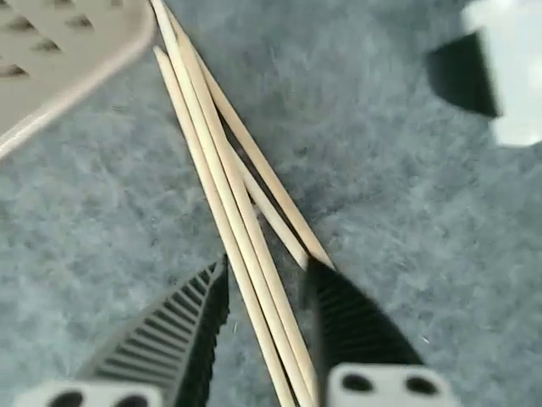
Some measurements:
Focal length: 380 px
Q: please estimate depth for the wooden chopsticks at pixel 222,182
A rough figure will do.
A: Around 7 inches.
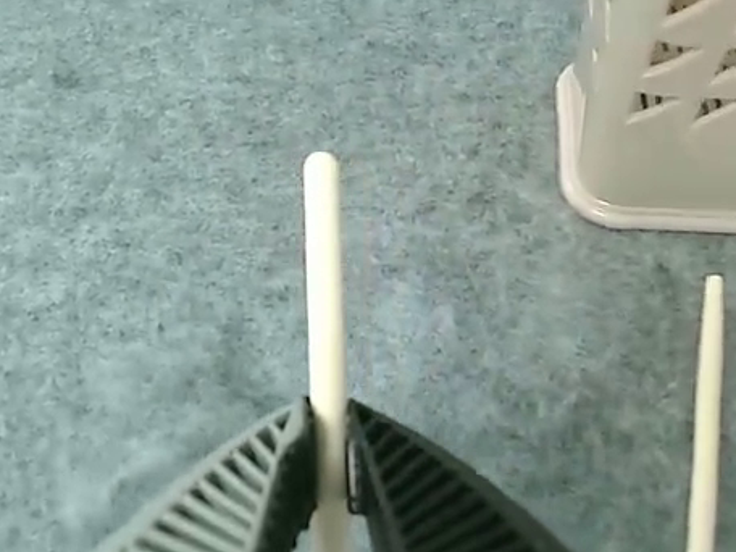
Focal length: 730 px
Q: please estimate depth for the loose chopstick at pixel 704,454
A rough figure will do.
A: Around 7 inches.
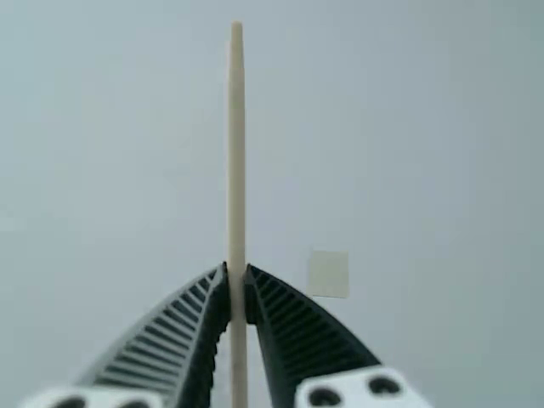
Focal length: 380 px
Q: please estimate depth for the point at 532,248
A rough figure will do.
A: Around 21 inches.
